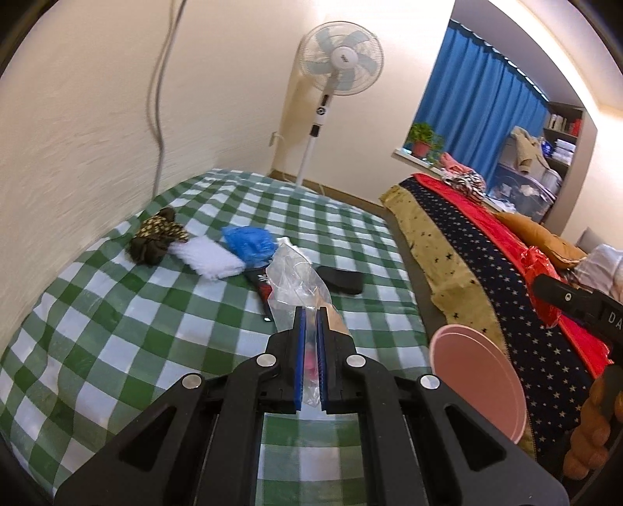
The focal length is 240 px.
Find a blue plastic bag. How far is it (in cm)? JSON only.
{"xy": [254, 245], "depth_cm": 29.9}
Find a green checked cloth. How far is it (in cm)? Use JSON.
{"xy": [115, 331], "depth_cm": 15.9}
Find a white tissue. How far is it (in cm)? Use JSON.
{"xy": [206, 257], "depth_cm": 27.0}
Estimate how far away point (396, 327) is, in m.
0.29
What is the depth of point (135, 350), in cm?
15.8
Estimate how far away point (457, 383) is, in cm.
37.4
